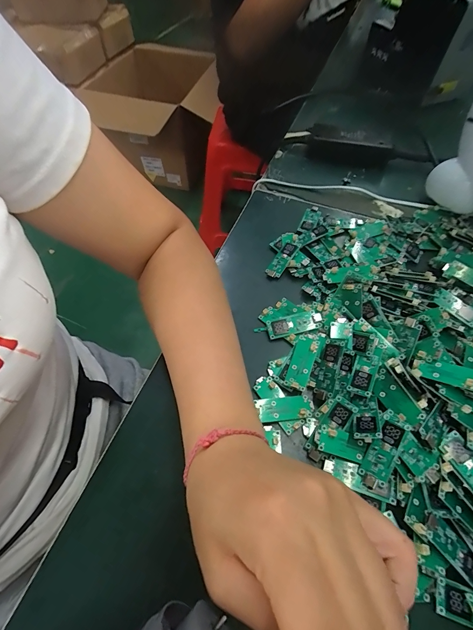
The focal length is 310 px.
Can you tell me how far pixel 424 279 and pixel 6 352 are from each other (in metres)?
0.347

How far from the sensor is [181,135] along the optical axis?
1.261 meters

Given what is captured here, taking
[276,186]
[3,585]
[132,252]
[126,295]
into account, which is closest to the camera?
[132,252]

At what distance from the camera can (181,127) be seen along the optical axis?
1249 millimetres

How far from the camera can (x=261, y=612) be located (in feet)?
0.360

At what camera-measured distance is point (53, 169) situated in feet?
0.601

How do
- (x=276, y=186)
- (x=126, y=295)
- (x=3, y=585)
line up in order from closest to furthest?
(x=3, y=585), (x=276, y=186), (x=126, y=295)

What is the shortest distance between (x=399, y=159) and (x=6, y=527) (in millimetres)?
602

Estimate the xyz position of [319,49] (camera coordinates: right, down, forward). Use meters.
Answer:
(0.196, -0.629, 0.723)

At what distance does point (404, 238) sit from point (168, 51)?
66.15 inches

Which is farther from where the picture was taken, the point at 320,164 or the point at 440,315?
the point at 320,164

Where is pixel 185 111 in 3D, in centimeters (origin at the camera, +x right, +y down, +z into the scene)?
(-20.2, -81.1, 121.5)

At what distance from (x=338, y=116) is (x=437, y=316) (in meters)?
0.412

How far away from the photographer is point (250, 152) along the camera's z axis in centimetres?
90.2

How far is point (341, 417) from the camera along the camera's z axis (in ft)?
0.774

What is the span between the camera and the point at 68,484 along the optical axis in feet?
0.979

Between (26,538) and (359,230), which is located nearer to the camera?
(26,538)

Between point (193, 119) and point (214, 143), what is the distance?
14.05 inches

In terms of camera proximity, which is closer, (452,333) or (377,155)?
(452,333)

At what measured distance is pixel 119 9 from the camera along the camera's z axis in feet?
4.591

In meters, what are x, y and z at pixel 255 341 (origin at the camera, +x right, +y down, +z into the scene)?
(0.018, 0.025, 0.293)

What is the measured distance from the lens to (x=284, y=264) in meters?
0.331

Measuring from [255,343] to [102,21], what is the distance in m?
1.827
